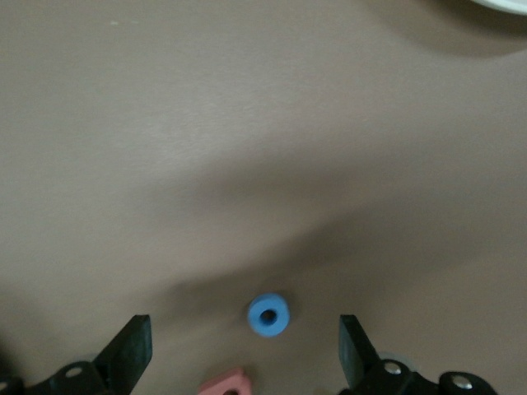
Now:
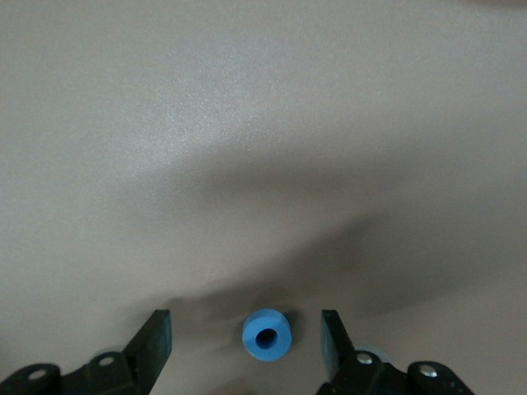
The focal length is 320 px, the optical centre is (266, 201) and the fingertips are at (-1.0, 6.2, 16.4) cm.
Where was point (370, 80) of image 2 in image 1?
[365, 92]
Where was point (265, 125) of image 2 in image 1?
[268, 133]
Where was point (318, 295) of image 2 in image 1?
[317, 277]
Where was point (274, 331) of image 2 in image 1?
[275, 311]
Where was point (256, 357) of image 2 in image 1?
[259, 333]
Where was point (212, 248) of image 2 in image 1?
[218, 238]
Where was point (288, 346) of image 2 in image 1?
[287, 323]
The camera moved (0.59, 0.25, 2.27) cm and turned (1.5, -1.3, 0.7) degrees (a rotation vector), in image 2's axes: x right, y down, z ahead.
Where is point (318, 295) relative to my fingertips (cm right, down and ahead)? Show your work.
Same point in image 1: (317, 277)
Lens distortion: small
Corrected for the turn = (317, 277) rotated by (-1.5, 1.3, -0.7) degrees = (326, 286)
Parallax in y = 286 − 295 = -9 px, too small to triangulate
Depth by eye ≈ 16.7 cm
Right of the camera = (x − centre x) × depth / focal length = (318 − 266) × 16.7 / 320 = 2.7 cm
Down from the camera = (y − centre y) × depth / focal length = (295 − 201) × 16.7 / 320 = 4.9 cm
From the fingertips = (right, down, depth) − fingertips = (2.7, 4.9, 16.7) − (-1.0, 6.2, 16.4) = (3.7, -1.3, 0.3) cm
If I closed now, would that point be between the fingertips? maybe
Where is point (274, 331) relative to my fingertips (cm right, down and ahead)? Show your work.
Same point in image 1: (275, 311)
Lens distortion: small
Corrected for the turn = (275, 311) rotated by (-1.5, 1.3, -0.7) degrees = (284, 320)
Parallax in y = 320 − 331 = -11 px
Pixels from centre = 320 − 201 = 119 px
Depth = (focal length × move down − pixels from centre × move ahead) / parallax = (320 × 0.25 − 119 × 2.27) / (-11) = (80 − 270.13) / (-11) = -190.13 / (-11) = 17.3 cm
Right of the camera = (x − centre x) × depth / focal length = (274 − 266) × 17.3 / 320 = 0.4 cm
Down from the camera = (y − centre y) × depth / focal length = (331 − 201) × 17.3 / 320 = 7.0 cm
From the fingertips = (right, down, depth) − fingertips = (0.4, 7.0, 17.3) − (-1.0, 6.2, 16.4) = (1.4, 0.8, 0.9) cm
If I closed now, would that point be between the fingertips? maybe
